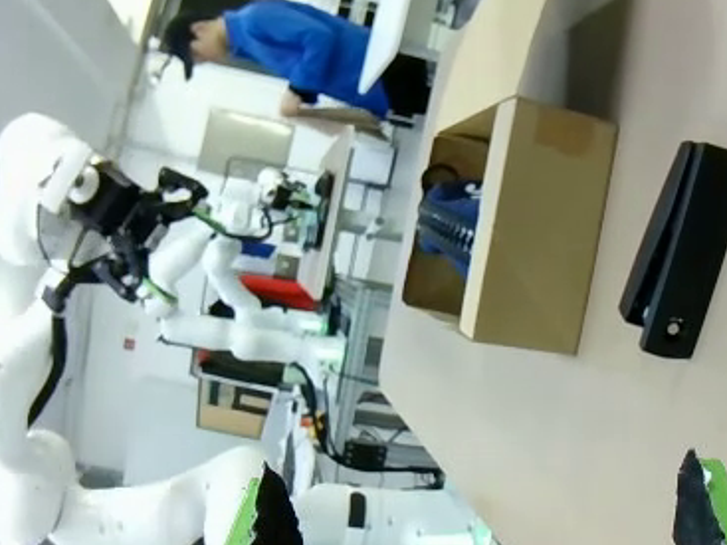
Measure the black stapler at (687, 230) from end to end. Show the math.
Real size ≈ 12.0 cm
Edge pixels: (649, 351), (714, 147)
Size in pixels = √((714 - 649)² + (351 - 147)²) = 214 px
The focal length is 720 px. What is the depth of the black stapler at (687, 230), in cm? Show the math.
Depth = focal length · real size / size in pixels = 720 · 12.0 / 214 = 40.4 cm
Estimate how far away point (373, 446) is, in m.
2.449
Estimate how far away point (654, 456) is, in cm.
41.6
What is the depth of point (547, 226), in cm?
52.6
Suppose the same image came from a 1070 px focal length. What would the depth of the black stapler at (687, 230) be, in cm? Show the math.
Depth = focal length · real size / size in pixels = 1070 · 12.0 / 214 = 60.0 cm
